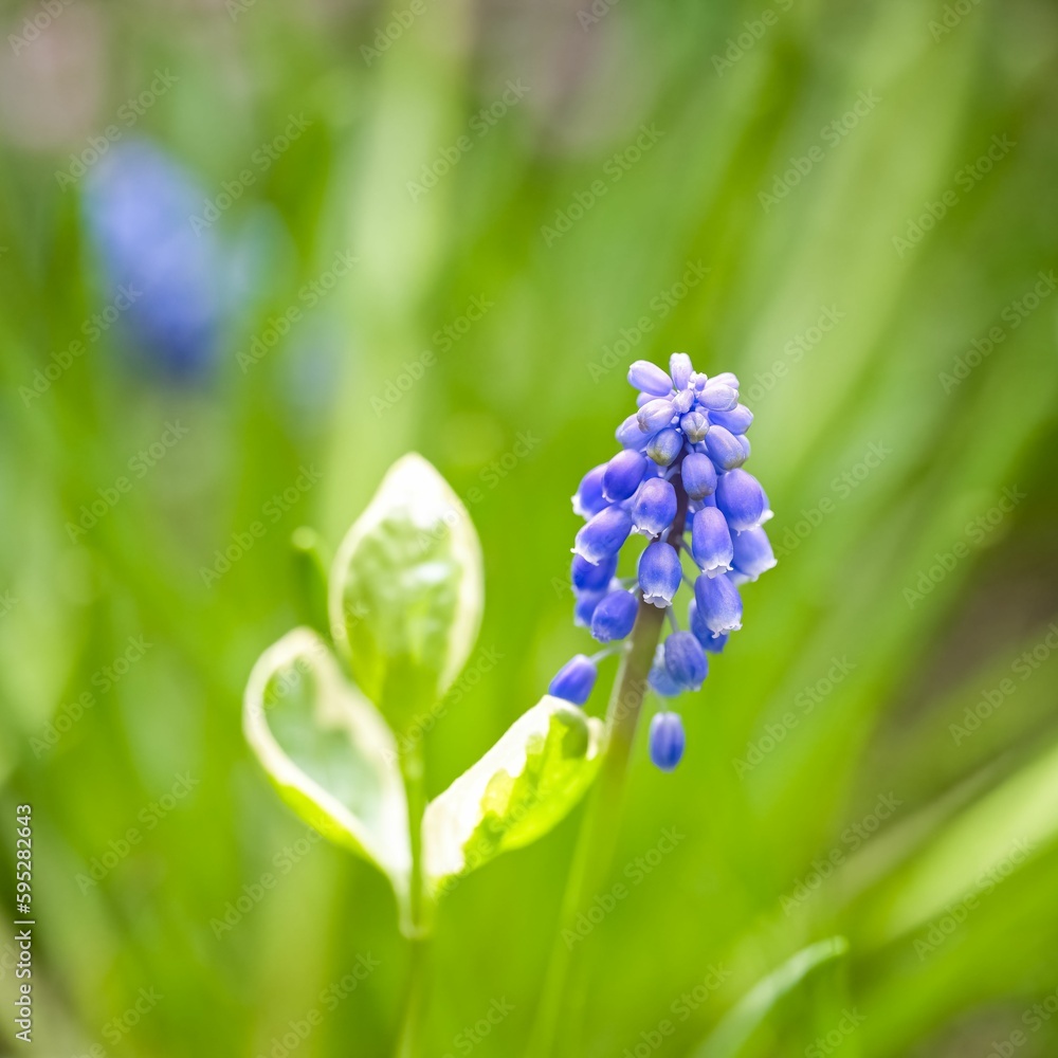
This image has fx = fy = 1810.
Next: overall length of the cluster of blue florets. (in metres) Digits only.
0.037
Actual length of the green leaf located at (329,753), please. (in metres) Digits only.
0.032
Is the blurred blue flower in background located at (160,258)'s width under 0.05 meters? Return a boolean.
True
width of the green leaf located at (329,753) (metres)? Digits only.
0.014
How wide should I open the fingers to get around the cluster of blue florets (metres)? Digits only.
0.019
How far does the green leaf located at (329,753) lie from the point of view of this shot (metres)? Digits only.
0.199
